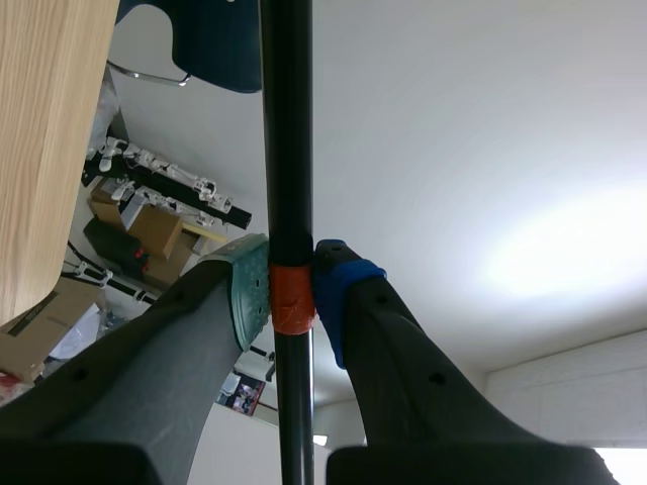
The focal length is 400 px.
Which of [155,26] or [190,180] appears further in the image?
[190,180]

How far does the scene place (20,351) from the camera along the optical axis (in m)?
1.662

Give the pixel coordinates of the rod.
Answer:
[287,153]

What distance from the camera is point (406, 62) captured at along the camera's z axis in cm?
112.9

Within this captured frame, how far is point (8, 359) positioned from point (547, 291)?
2.338 meters

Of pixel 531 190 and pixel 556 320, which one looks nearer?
pixel 531 190

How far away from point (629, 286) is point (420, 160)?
1021mm

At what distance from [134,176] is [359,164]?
3.471 feet

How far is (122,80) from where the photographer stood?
153.4 cm

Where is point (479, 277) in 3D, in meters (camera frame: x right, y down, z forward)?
(0.692, 0.171, 1.824)

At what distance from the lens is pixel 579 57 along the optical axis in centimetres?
98.1

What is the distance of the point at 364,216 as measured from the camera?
1.732 meters

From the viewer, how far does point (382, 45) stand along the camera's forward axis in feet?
3.662

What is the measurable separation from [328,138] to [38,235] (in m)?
1.103

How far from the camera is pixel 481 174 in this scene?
1.358 metres

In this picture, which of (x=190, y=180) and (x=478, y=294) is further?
(x=478, y=294)

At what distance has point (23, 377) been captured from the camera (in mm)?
1638

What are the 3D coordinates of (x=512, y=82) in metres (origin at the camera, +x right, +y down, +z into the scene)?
(0.502, -0.436, 1.081)
